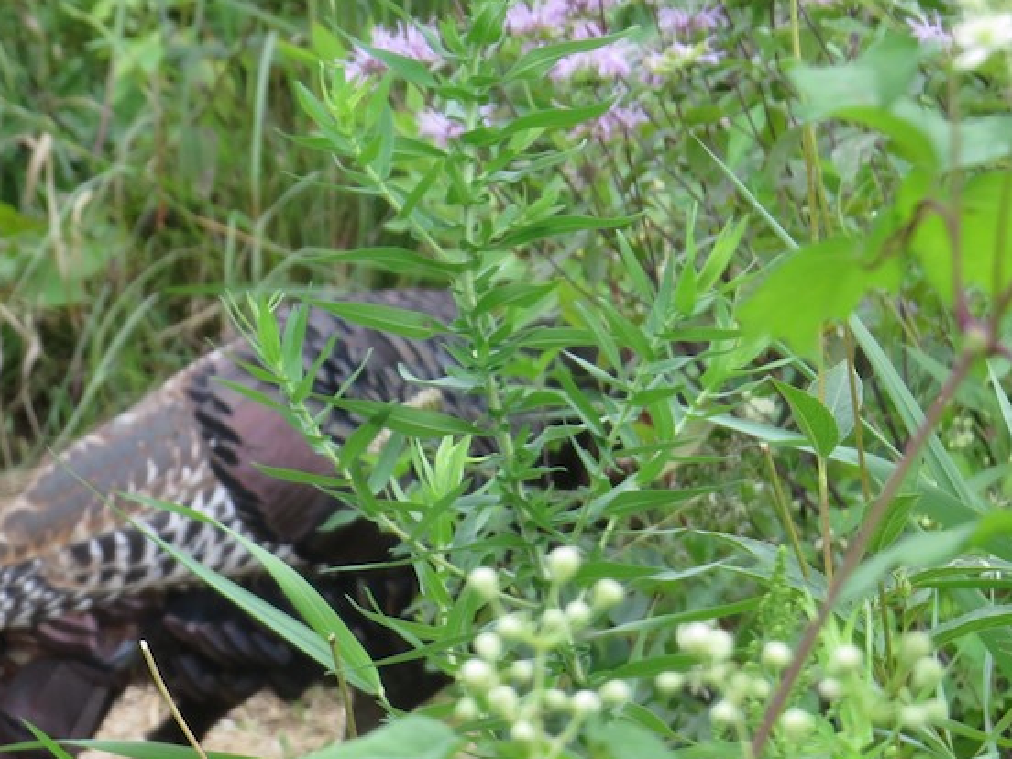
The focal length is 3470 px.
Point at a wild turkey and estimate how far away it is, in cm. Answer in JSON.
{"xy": [140, 594], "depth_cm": 290.7}
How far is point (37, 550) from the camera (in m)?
2.89
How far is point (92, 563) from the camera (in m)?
2.87
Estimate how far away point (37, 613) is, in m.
2.88
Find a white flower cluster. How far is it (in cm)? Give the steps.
Position in the image: (539, 659)
Edge pixels: (514, 739), (574, 549)
Size in the image = sqrt((574 - 514)^2 + (739 - 549)^2) = 199 px
Real size: about 6.7 cm
Depth = focal length * real size / size in the image = 3470 * 6.7 / 199 = 116.8 cm
